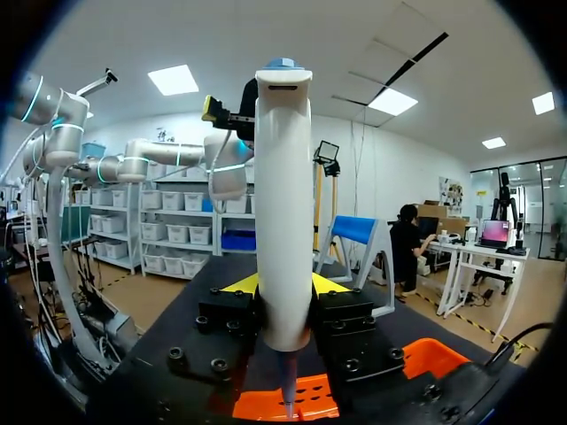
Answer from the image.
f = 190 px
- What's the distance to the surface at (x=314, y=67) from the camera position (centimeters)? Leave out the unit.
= 166.3
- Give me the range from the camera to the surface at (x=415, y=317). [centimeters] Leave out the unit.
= 34.9
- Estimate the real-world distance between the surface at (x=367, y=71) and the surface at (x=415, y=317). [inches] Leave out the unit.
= 90.3
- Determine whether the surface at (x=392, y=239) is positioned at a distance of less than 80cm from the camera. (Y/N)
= N
